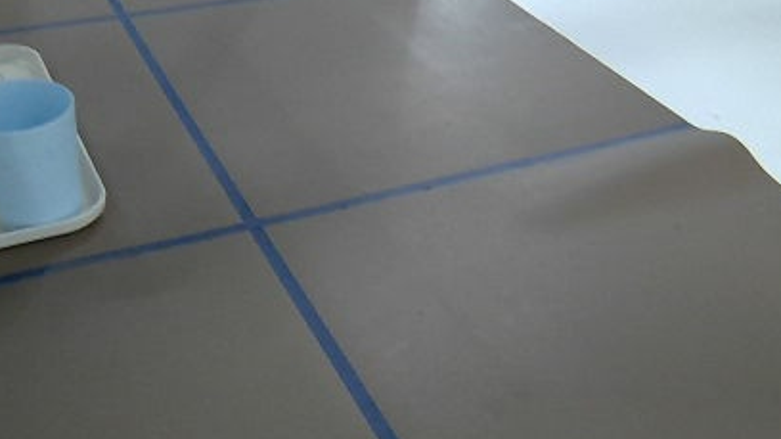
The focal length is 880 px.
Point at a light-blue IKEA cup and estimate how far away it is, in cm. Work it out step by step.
Position in the image: (18, 131)
Opposite edges: (9, 80), (24, 227)
Apparent size = sqrt((24 - 9)^2 + (227 - 80)^2) = 148 px
Physical size ≈ 9.8 cm
Distance from the camera = focal length * physical size / apparent size = 880 * 9.8 / 148 = 58.3 cm
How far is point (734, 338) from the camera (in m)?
0.556
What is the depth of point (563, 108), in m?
0.782
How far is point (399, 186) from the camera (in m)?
0.675
